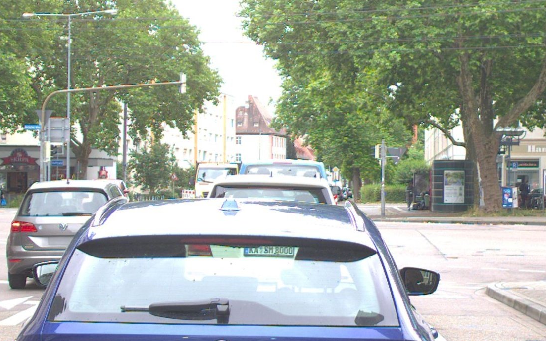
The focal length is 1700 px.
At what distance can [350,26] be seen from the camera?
70042 millimetres

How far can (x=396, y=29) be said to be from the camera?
226 feet

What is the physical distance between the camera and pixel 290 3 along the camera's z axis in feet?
239

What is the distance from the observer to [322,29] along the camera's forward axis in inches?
2847

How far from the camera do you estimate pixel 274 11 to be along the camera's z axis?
72.6 meters

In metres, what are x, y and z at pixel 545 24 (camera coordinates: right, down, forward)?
(10.98, -5.87, 68.37)

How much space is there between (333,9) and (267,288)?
69.6 m

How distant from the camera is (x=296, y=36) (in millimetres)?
72309

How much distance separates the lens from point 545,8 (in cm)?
7011

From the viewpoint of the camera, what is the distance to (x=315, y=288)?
6554 mm

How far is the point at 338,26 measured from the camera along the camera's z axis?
75653mm

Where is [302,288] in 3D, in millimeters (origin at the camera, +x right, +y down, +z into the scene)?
(116, 459, 6593)

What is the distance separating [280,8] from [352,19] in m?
3.51

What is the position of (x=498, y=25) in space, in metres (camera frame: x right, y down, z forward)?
(9.33, -5.95, 70.03)
